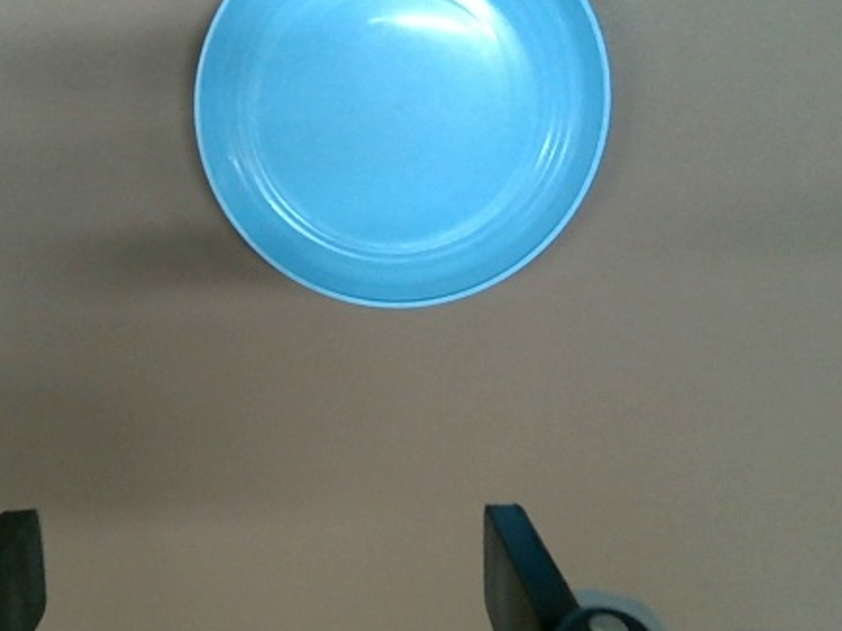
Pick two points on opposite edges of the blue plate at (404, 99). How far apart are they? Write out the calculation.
True size: about 19.5 cm
Edges: (194, 101), (610, 101)
Size in the image = 610 - 194 = 416 px
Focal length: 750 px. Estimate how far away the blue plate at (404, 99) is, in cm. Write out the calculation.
Distance = focal length * true size / size in the image = 750 * 19.5 / 416 = 35.2 cm
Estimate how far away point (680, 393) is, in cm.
42.4
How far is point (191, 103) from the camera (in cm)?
38.5
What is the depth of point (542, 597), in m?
0.114
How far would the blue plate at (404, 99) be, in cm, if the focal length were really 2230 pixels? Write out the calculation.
Distance = focal length * true size / size in the image = 2230 * 19.5 / 416 = 104.5 cm
